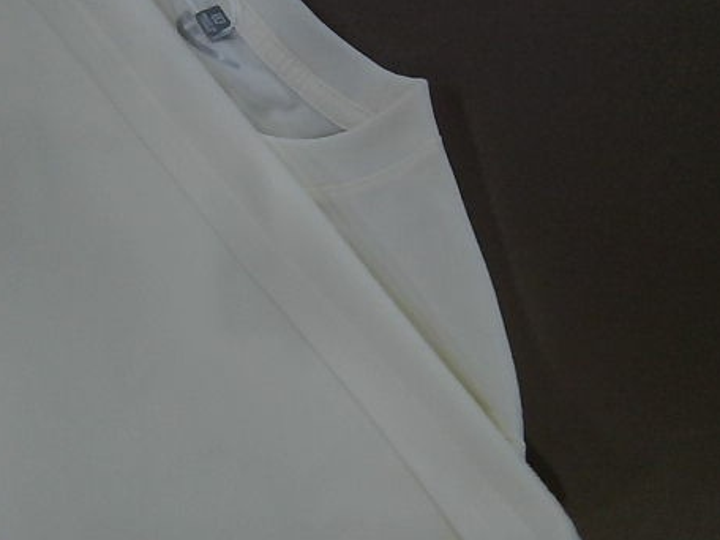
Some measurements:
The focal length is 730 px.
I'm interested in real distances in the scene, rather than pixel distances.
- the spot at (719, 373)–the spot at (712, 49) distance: 11.1 centimeters
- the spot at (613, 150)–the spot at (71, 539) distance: 29.9 centimeters
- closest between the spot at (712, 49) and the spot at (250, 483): the spot at (712, 49)
